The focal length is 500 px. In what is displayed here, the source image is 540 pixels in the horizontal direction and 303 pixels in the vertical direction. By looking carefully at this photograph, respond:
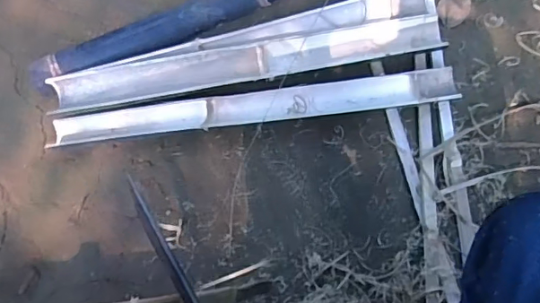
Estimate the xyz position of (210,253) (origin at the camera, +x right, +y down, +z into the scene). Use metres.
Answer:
(-0.115, 0.202, 1.066)

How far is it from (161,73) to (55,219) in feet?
1.248

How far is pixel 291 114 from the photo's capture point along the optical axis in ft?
3.723

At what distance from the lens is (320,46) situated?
1181 millimetres

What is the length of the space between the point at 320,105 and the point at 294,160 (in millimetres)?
139

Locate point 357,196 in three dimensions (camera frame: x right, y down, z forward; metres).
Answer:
(0.189, 0.096, 1.073)

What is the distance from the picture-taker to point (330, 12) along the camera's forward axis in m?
1.177

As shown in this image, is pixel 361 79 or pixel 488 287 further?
pixel 361 79

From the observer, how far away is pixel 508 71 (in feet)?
3.723

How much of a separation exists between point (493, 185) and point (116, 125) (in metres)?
0.850

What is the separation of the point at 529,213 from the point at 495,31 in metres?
0.943

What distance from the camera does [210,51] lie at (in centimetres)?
119.0

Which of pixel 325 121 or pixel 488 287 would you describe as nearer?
pixel 488 287

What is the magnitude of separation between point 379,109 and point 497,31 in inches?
15.18

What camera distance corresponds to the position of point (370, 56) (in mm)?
1172

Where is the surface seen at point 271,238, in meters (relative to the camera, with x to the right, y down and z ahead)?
(0.007, 0.176, 1.059)

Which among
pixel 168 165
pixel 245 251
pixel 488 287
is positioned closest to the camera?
pixel 488 287

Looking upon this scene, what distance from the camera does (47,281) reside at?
109.4cm

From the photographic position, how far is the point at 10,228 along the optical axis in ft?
3.818

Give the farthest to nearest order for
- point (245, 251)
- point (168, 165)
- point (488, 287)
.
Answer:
point (168, 165) > point (245, 251) > point (488, 287)

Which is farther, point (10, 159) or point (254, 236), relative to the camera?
point (10, 159)

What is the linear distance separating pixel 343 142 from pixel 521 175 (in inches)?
15.39

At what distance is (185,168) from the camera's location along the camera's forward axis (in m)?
1.161
